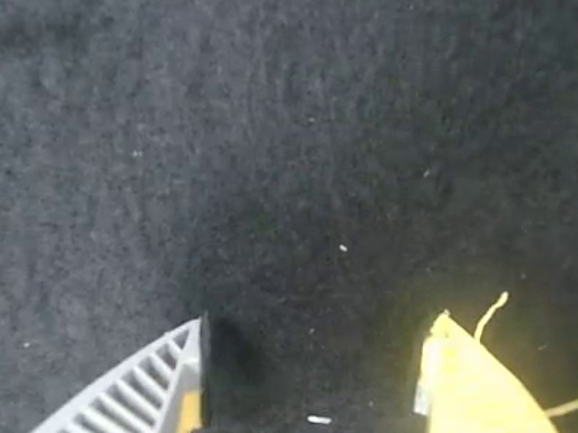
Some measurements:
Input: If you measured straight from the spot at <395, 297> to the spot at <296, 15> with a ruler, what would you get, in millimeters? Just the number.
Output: 54
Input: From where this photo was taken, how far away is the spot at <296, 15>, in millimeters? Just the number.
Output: 117
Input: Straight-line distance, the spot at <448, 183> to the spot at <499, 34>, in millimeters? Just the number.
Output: 27
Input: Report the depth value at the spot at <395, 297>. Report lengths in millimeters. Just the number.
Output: 124
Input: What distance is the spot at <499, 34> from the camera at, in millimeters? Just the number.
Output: 119
